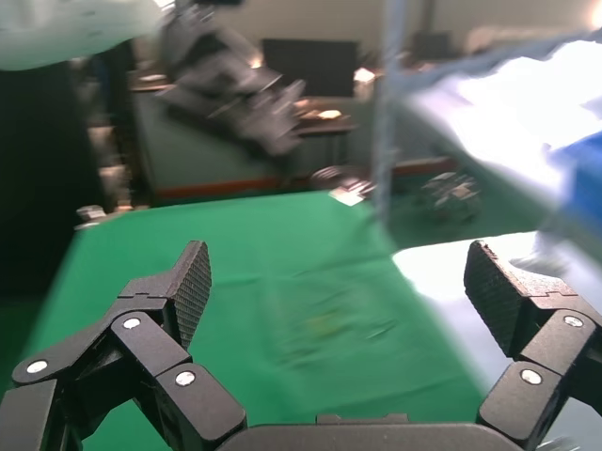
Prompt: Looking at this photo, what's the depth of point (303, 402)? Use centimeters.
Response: Depth: 54 centimeters.

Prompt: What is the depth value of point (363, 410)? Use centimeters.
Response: Roughly 53 centimeters from the viewpoint.

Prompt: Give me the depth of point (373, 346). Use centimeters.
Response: 63 centimeters from the camera.

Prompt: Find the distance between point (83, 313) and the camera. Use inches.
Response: 26 inches.

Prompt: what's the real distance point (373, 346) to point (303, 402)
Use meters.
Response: Roughly 0.15 meters in a straight line.

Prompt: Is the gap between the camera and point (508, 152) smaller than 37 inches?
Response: Yes

